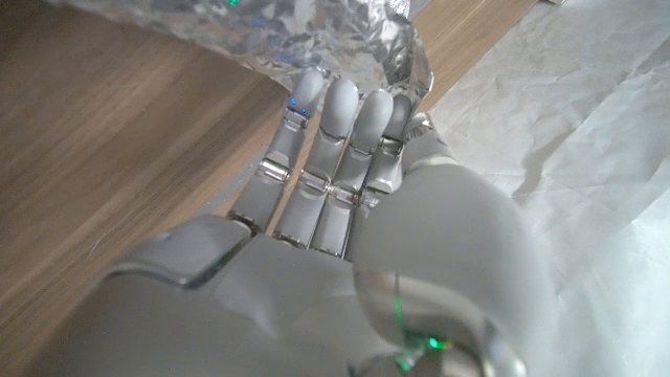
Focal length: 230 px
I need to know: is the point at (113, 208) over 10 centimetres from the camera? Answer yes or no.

Yes

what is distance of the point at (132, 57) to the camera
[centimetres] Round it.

15 centimetres

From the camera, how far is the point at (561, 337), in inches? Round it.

13 inches

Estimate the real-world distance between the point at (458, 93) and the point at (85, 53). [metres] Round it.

0.59 metres

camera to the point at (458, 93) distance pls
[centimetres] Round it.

53 centimetres

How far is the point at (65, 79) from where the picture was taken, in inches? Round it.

5 inches

